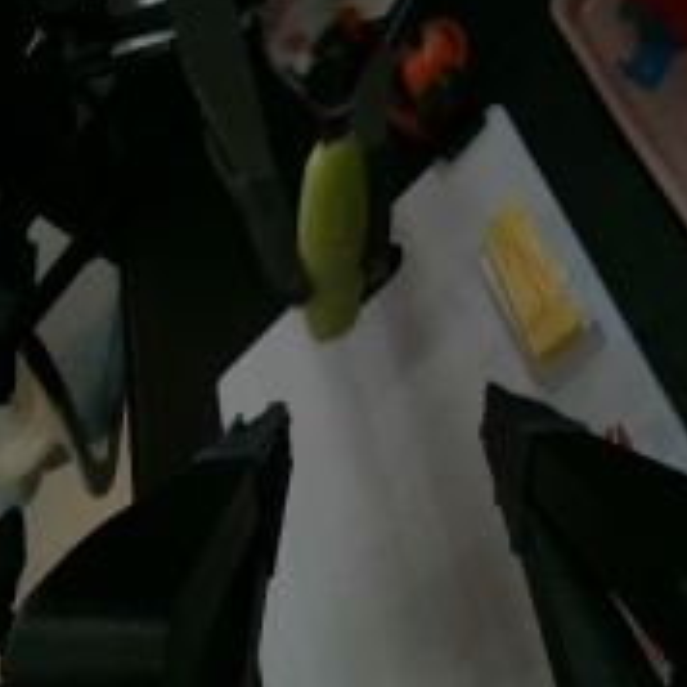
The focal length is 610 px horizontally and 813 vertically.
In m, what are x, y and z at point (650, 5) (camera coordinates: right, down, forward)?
(0.164, -0.136, 0.319)

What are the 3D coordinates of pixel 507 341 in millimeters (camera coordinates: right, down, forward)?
(95, -1, 351)

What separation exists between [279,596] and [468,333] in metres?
0.177

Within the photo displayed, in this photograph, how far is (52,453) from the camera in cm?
102.1

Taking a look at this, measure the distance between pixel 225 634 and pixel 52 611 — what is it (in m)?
0.043

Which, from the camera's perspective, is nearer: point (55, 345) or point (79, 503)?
point (55, 345)

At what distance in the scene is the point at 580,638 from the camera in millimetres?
107

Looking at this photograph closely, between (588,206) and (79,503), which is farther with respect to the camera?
(79,503)

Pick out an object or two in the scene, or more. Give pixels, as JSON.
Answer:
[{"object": "spoon", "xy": [333, 225]}]

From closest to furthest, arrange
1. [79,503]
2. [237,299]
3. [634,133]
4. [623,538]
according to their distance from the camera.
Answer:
[623,538] < [634,133] < [237,299] < [79,503]

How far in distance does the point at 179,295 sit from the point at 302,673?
1.014ft

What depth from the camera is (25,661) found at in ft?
0.234

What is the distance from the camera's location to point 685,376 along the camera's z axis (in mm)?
289

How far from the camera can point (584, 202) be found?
0.349m

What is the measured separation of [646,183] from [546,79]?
95 mm

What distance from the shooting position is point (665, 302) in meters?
0.305

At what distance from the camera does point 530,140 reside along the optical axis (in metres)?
0.385

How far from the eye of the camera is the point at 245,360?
19.30 inches
